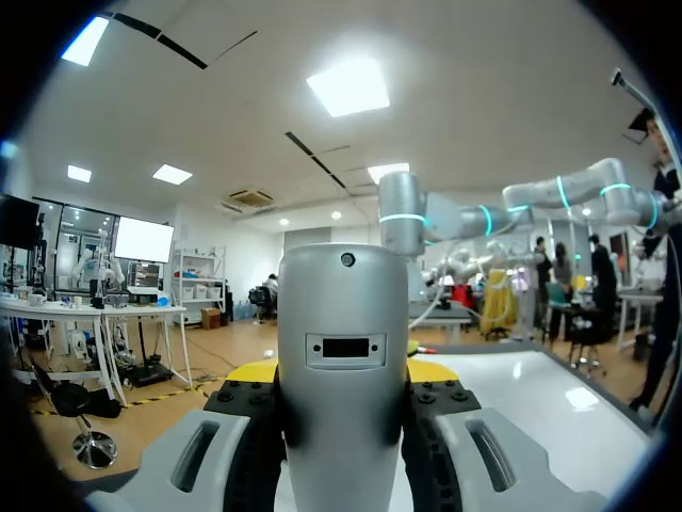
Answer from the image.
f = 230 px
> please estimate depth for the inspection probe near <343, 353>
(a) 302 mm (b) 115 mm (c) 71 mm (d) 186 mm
c
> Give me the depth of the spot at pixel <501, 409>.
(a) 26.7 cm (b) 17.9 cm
a
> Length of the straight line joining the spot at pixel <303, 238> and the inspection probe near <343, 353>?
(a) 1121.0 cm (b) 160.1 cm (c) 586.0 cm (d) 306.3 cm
c
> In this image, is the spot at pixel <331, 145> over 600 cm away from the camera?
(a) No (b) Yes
a
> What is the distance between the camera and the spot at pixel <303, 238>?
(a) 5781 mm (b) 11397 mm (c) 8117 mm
a
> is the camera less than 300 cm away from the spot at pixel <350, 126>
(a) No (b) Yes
b
